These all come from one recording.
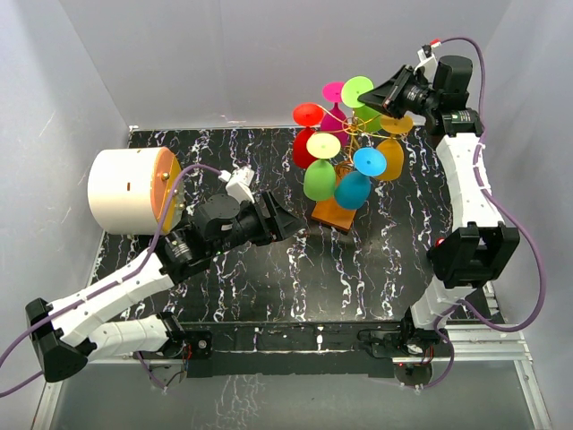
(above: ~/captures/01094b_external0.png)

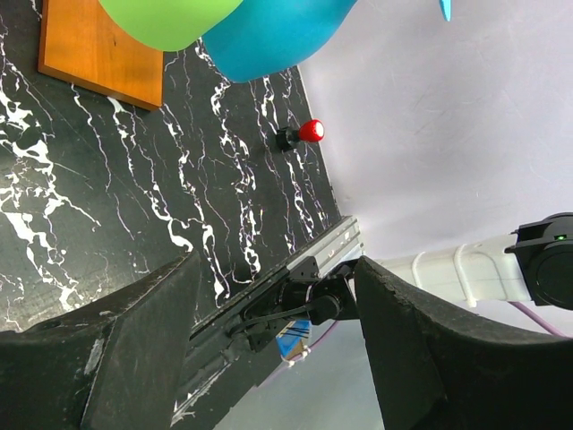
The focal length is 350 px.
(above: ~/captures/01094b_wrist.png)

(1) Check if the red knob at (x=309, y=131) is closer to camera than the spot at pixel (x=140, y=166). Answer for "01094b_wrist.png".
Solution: nope
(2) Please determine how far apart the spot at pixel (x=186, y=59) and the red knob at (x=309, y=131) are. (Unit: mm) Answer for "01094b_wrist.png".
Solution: 212
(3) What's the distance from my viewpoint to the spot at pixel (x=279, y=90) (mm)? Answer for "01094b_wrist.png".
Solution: 621
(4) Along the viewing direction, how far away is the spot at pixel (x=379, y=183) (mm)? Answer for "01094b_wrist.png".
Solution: 709
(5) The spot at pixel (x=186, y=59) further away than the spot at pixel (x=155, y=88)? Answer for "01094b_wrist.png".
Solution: yep
